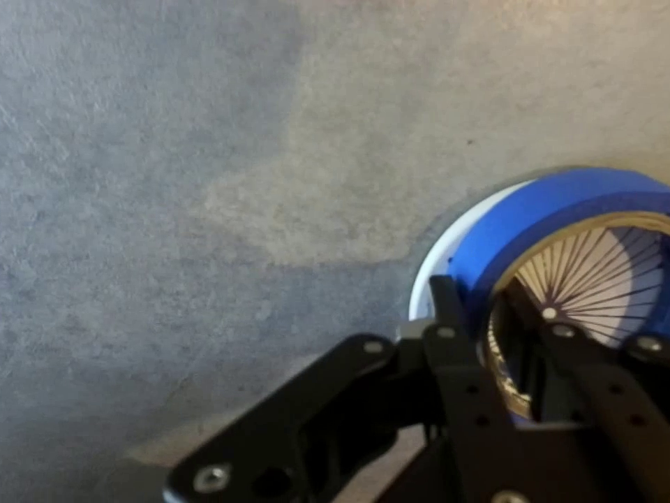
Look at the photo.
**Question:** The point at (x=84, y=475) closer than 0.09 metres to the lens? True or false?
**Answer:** false

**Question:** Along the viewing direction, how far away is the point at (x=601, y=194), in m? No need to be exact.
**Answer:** 0.14 metres.

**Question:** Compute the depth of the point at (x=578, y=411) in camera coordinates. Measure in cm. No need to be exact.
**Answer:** 10 centimetres.

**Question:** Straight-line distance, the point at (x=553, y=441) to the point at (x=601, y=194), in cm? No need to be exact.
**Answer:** Just about 8 centimetres.

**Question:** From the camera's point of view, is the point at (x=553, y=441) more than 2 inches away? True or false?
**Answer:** true

